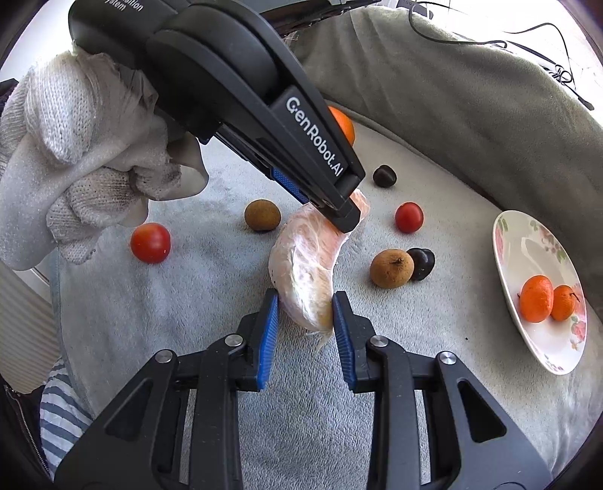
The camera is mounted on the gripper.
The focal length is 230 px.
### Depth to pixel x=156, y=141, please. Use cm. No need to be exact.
6 cm.

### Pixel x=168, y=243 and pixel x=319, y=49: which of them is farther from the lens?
Pixel x=319, y=49.

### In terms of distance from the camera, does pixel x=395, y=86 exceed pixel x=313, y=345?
Yes.

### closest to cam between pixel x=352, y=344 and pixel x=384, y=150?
Pixel x=352, y=344.

